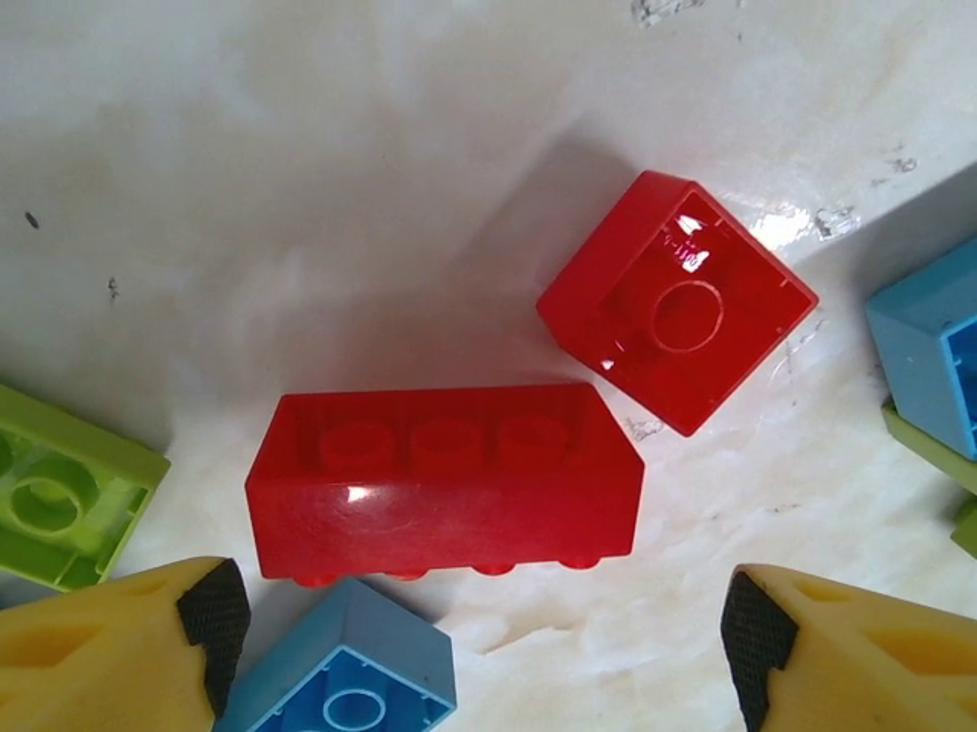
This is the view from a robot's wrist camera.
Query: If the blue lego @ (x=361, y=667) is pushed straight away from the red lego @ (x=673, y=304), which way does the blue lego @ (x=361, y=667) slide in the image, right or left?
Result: left
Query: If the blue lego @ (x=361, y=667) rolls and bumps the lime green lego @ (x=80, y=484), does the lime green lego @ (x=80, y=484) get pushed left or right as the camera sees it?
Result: left
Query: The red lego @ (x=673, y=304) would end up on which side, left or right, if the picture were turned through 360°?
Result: right
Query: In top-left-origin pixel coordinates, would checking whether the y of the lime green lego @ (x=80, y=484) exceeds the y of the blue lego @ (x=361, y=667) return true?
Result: no
